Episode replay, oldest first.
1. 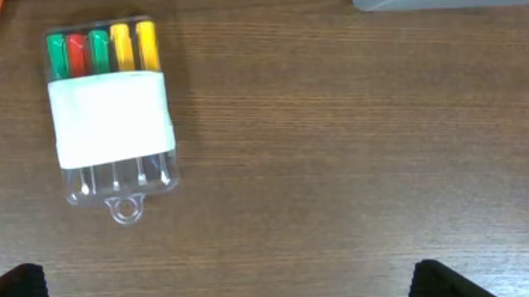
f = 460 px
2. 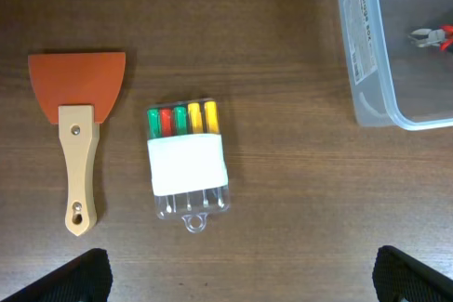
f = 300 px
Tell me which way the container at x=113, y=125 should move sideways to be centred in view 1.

right

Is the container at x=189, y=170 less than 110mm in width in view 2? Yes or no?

yes

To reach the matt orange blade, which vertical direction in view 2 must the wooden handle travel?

up

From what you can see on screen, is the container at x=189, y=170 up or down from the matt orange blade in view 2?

down

